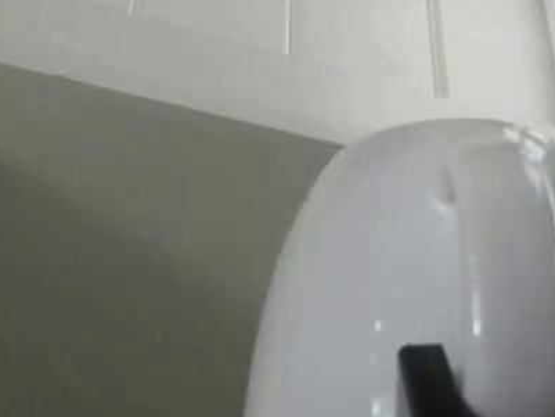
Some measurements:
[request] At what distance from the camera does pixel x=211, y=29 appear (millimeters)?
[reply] 427 millimeters
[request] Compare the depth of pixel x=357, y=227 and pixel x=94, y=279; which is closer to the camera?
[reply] pixel x=357, y=227
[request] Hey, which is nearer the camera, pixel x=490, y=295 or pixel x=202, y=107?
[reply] pixel x=490, y=295
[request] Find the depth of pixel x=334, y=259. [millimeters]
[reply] 191 millimeters
